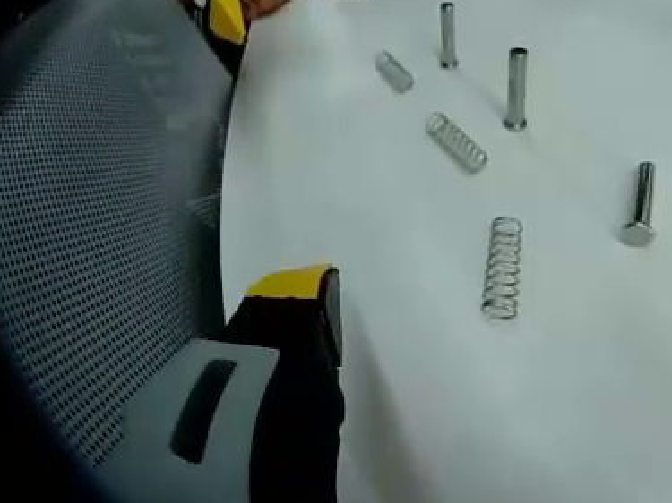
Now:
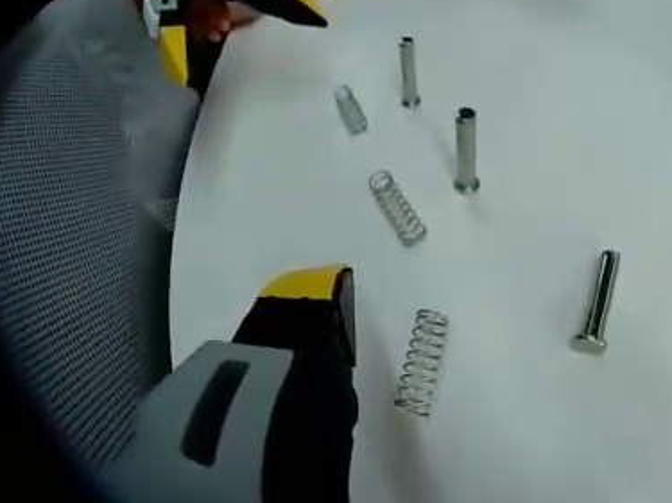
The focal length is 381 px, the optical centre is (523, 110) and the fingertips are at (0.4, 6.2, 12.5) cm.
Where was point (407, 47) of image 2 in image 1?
[447, 11]
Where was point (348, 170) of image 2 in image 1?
[398, 123]
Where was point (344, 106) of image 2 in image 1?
[387, 69]
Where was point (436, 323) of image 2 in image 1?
[512, 227]
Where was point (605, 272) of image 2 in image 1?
[644, 177]
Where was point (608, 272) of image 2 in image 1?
[647, 177]
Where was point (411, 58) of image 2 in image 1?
[451, 22]
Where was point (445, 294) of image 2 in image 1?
[512, 206]
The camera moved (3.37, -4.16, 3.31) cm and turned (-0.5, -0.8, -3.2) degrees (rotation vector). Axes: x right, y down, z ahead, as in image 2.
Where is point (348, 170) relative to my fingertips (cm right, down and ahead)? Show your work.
In image 1: (398, 123)
Lens distortion: too large to triangulate
Depth ~ 23.8 cm
Right of the camera ~ -11.9 cm
Down from the camera ~ 4.1 cm
Offset = (right, down, depth) - fingertips = (-11.9, 4.1, 23.8) - (0.4, 6.2, 12.5) = (-12.3, -2.1, 11.3) cm
Between the fingers? no
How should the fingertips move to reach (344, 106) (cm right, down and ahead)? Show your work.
In image 1: (387, 69)
Lens distortion: too large to triangulate
Depth ~ 28.5 cm
Right of the camera ~ -14.5 cm
Down from the camera ~ -0.3 cm
Offset = (right, down, depth) - fingertips = (-14.5, -0.3, 28.5) - (0.4, 6.2, 12.5) = (-14.9, -6.5, 16.0) cm
Between the fingers? no
